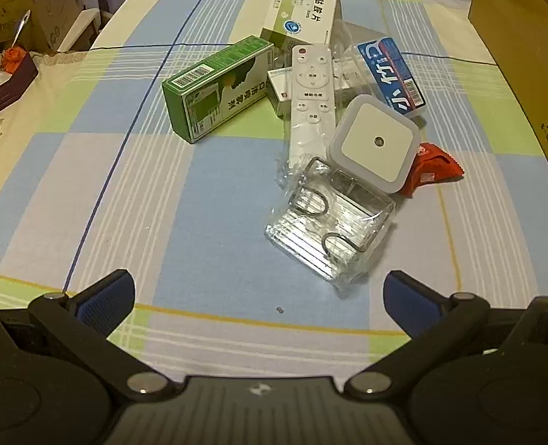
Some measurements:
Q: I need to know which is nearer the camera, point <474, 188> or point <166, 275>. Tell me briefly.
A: Point <166, 275>, by the look of it.
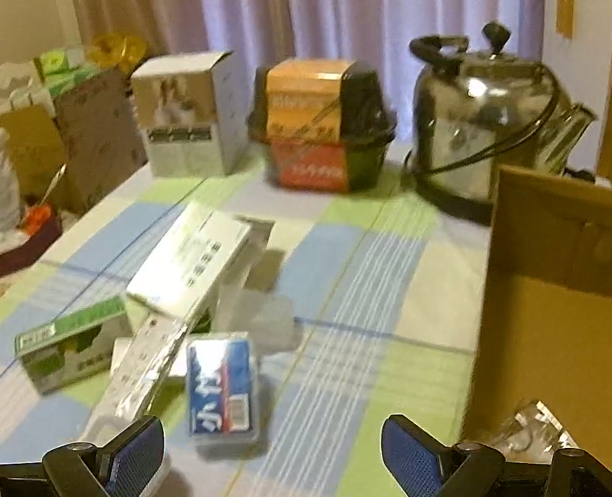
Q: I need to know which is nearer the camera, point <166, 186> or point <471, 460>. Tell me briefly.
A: Point <471, 460>, by the look of it.
